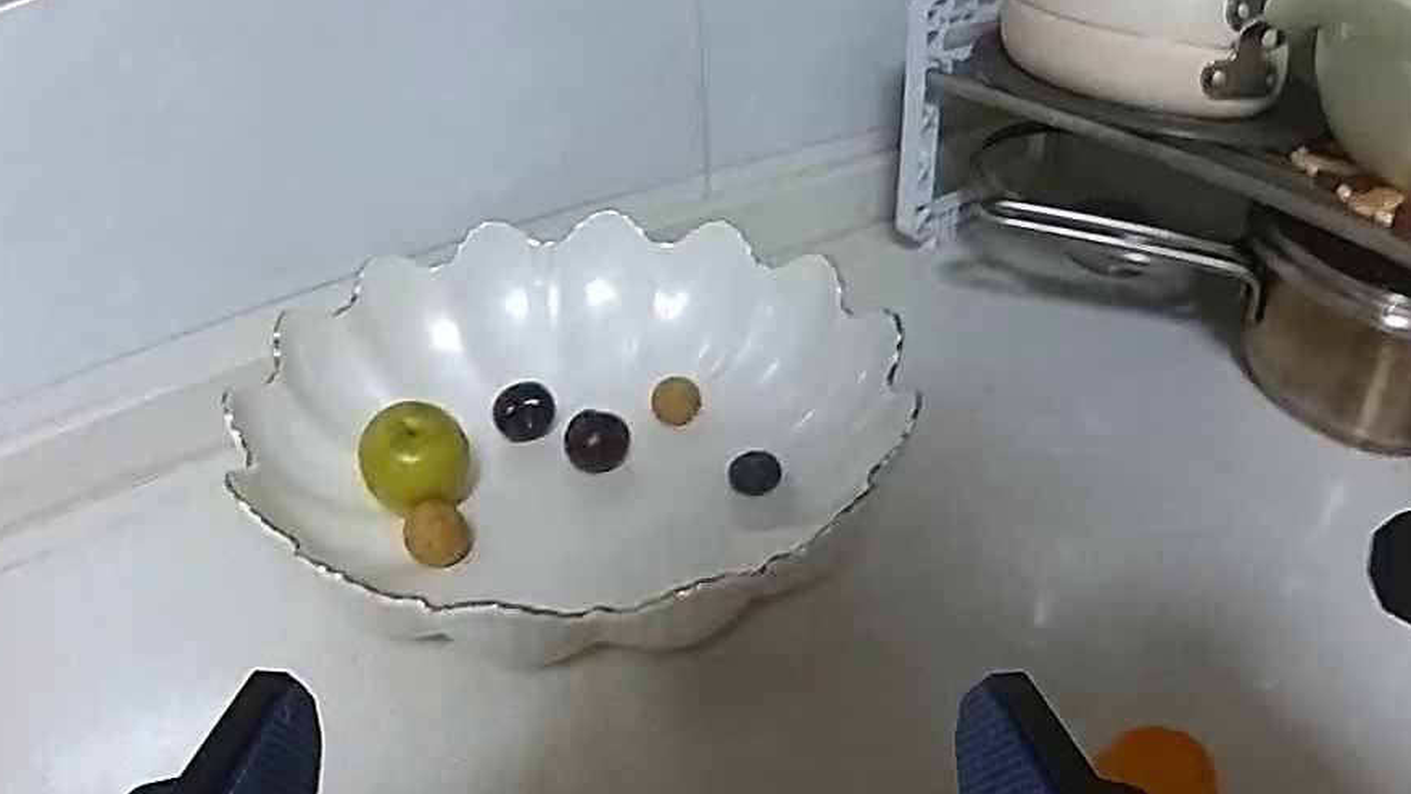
Estimate the true distance between the blueberry at x=527, y=406 and the white scalloped bowl at x=643, y=559. (Unit: metres)

My estimate is 0.098 m.

In the real world, how wide is the green fruit at x=409, y=450 (metres)?

That'd be about 0.046 m.

